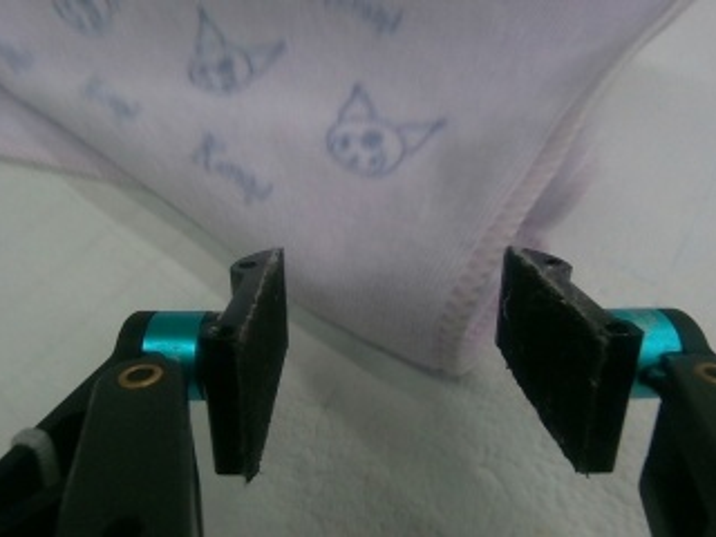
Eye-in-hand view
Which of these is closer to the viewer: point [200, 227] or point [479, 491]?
point [479, 491]
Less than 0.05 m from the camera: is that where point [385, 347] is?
no
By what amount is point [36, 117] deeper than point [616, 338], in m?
0.092 m
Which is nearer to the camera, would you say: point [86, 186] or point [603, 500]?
point [603, 500]
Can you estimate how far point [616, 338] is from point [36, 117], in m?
0.182 m
